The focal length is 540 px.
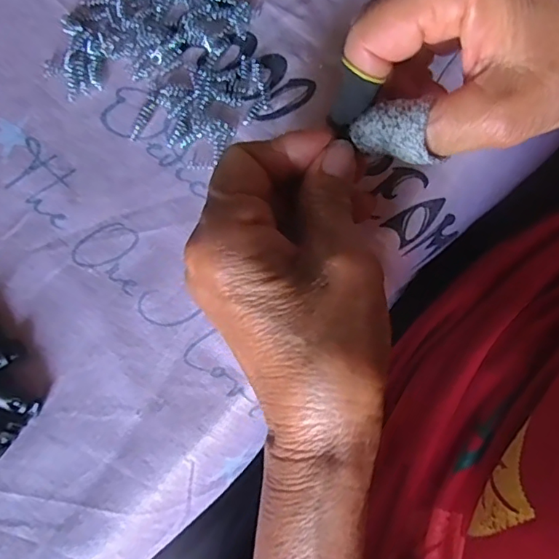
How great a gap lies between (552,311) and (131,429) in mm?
194

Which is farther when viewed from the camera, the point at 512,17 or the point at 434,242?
the point at 434,242

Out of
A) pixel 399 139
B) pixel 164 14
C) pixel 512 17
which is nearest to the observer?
pixel 512 17

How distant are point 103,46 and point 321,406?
0.723 ft

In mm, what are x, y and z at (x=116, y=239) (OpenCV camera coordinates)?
(-79, -20, 272)

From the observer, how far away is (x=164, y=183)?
275 millimetres

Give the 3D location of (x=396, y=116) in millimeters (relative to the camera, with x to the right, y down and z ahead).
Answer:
(45, -63, 203)

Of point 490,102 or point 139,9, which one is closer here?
point 490,102

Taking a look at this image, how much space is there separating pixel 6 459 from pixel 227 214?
0.534 feet

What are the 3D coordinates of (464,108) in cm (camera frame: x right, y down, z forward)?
(6.8, -6.3, 19.2)

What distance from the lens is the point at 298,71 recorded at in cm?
27.7

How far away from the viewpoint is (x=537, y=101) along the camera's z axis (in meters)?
0.187

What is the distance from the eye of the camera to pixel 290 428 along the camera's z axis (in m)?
0.185

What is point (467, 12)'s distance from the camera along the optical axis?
0.177 metres

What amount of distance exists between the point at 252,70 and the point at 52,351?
169 millimetres

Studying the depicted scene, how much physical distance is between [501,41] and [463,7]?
0.063ft

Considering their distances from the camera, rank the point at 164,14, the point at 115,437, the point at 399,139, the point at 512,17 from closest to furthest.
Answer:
the point at 512,17, the point at 399,139, the point at 115,437, the point at 164,14

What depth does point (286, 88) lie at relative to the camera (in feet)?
0.907

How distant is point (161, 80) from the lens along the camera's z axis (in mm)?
281

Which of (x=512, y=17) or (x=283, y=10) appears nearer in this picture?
(x=512, y=17)

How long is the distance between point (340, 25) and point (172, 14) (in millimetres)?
89

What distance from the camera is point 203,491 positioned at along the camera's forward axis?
271 mm

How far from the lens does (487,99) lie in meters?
0.189
